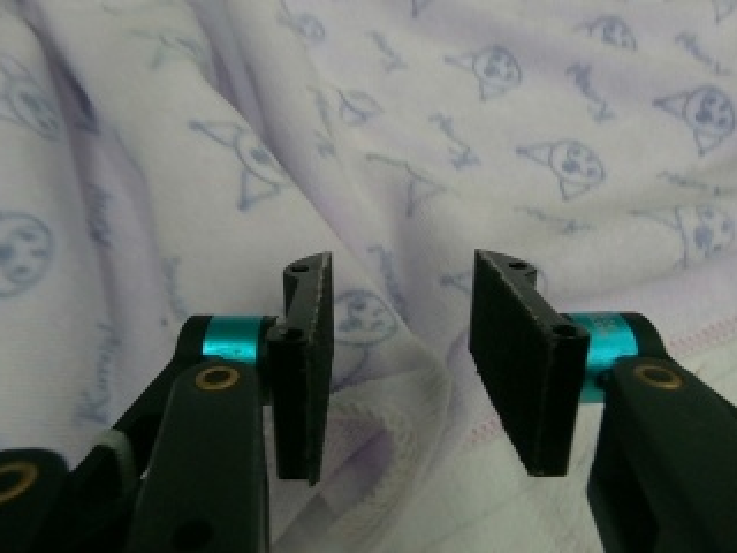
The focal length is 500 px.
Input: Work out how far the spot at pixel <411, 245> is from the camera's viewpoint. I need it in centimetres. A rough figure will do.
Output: 15 cm.
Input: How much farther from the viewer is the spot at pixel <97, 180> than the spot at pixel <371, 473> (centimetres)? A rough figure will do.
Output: 6 cm.
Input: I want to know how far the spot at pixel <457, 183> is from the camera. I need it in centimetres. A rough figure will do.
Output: 17 cm.
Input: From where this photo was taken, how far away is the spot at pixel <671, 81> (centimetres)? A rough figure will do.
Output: 20 cm.
